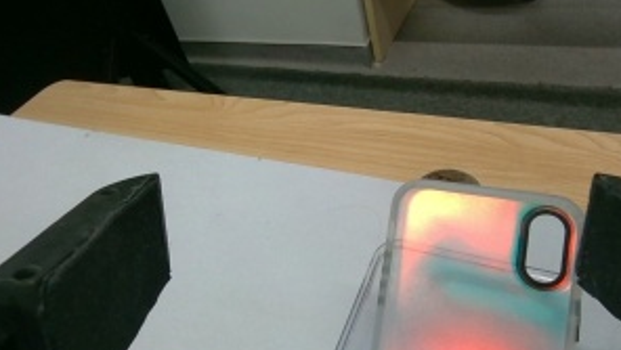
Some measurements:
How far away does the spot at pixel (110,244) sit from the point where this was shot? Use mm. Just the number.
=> 70
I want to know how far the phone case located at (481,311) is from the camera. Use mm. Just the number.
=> 172
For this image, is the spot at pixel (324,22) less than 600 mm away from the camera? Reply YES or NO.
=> NO
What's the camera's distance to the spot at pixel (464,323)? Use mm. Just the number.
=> 173
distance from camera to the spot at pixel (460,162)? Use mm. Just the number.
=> 346
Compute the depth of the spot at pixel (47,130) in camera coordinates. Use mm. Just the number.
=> 491
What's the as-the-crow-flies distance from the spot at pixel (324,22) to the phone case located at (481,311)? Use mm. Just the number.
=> 1420
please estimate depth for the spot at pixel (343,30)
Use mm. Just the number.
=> 1477
